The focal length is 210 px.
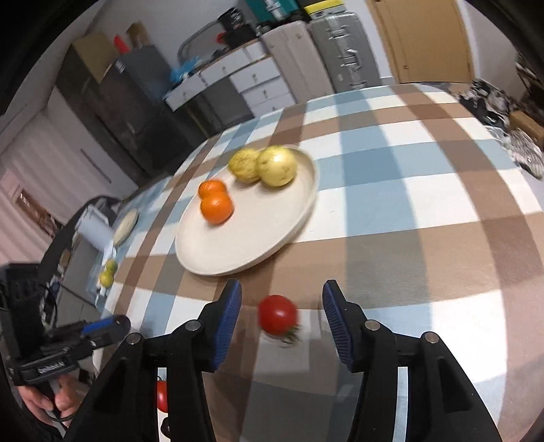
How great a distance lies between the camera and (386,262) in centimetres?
14.7

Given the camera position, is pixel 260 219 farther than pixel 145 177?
No

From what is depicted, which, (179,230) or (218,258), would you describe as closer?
(218,258)

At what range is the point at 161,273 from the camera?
269 millimetres

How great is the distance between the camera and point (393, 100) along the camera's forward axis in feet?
0.95

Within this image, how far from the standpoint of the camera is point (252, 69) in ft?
3.65

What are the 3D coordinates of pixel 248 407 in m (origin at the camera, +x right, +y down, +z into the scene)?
(-0.026, 0.136, 0.121)

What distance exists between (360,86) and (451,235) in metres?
1.44

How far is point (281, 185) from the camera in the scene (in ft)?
0.83

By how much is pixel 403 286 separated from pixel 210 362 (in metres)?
0.13

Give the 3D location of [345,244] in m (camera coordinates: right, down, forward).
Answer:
(0.055, 0.008, 0.174)

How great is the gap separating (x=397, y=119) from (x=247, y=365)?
1.200 feet

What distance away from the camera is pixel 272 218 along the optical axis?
0.23 metres

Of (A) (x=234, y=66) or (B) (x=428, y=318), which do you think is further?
(A) (x=234, y=66)

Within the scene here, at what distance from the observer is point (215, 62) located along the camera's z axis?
1078 millimetres

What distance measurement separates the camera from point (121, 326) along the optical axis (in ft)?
0.49

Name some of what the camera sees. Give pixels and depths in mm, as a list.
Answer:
- plate (255, 245): 215 mm

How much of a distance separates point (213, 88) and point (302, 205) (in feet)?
6.99
